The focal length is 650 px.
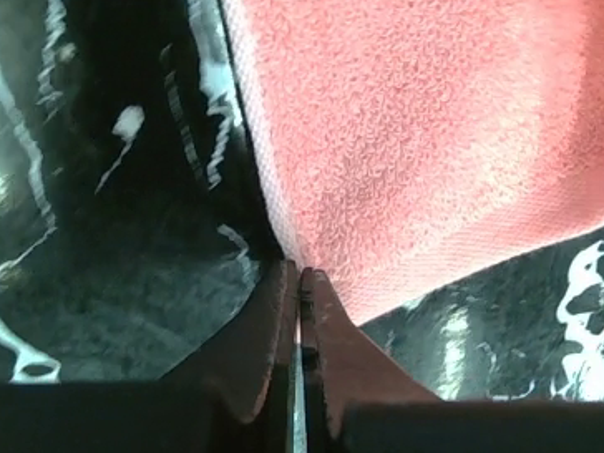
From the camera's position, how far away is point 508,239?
0.545 ft

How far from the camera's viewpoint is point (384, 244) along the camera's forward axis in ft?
0.517

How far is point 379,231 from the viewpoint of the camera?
15.6 cm

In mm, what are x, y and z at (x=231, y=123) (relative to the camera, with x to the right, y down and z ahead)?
(-15, -22, 140)

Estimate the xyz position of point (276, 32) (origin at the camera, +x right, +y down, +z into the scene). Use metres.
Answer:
(-0.005, -0.039, 0.128)

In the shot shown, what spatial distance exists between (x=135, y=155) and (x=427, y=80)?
66 millimetres

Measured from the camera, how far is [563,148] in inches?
6.24

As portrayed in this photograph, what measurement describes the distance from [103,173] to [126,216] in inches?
0.45

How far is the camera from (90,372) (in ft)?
0.525

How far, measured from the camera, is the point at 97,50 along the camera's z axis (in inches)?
4.93

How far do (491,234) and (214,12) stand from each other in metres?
0.088

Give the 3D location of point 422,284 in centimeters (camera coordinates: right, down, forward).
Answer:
(3.1, 1.5, 16.7)

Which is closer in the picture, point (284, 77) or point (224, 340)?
point (224, 340)

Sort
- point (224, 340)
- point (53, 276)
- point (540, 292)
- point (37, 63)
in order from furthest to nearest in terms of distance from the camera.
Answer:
1. point (540, 292)
2. point (53, 276)
3. point (37, 63)
4. point (224, 340)

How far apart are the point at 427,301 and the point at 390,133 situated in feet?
0.185

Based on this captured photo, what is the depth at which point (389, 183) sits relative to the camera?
5.93 inches

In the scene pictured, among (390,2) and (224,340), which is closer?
(224,340)

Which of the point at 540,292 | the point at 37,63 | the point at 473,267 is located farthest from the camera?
the point at 540,292

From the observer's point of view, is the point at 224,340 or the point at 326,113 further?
the point at 326,113

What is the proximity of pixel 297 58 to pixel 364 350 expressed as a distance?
6.6cm

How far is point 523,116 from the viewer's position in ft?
0.499

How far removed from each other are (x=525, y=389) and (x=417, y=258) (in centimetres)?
7.9

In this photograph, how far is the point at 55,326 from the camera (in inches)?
5.96
